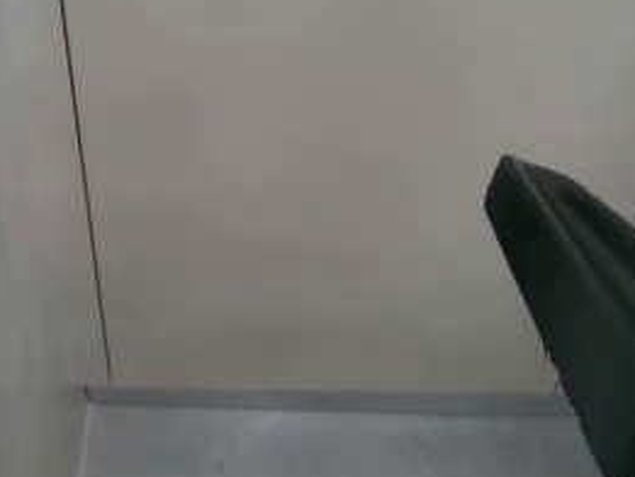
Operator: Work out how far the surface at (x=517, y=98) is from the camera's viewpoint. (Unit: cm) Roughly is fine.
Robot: 56 cm, roughly.
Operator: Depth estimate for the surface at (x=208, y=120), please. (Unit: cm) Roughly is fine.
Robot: It's about 54 cm away.
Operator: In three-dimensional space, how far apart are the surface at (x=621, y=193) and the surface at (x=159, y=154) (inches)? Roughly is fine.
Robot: Around 13 in, point to point.
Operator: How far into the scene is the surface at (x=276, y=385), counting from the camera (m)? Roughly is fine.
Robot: Close to 0.77 m.
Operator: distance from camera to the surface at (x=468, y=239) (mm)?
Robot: Its depth is about 646 mm.
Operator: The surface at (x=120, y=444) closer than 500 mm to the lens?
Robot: No
